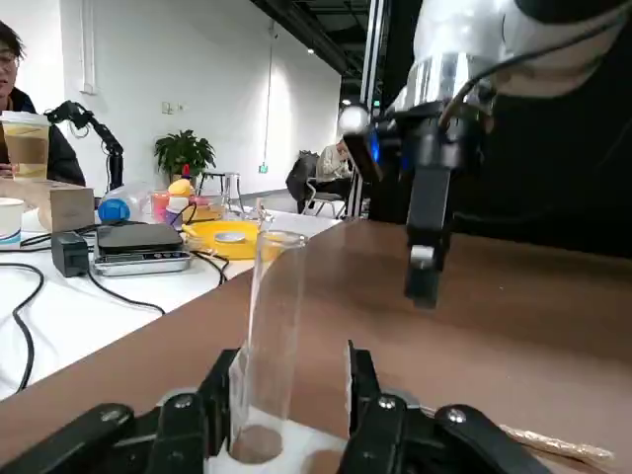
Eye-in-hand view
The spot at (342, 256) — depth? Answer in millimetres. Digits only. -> 807
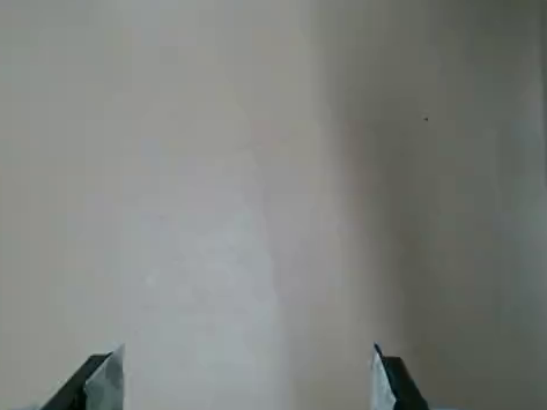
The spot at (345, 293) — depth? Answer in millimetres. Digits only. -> 493
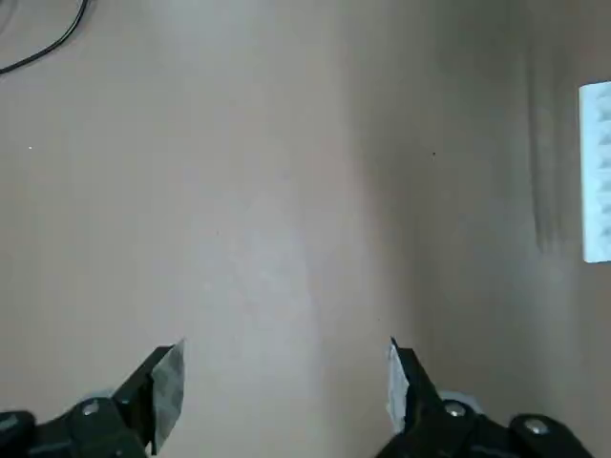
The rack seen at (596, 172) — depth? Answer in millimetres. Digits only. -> 455
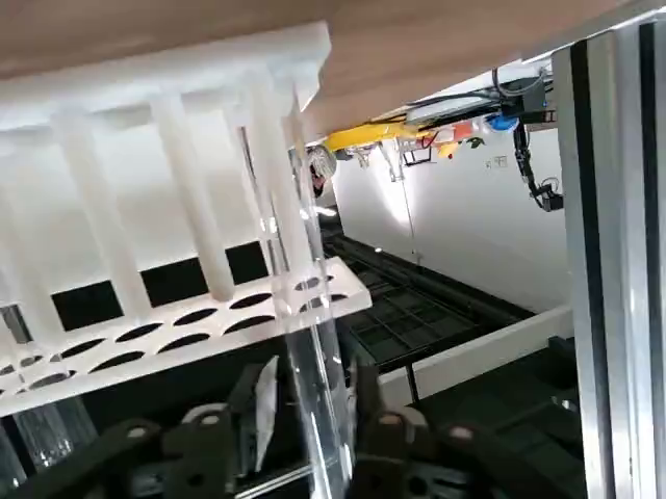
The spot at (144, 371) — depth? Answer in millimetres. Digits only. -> 149
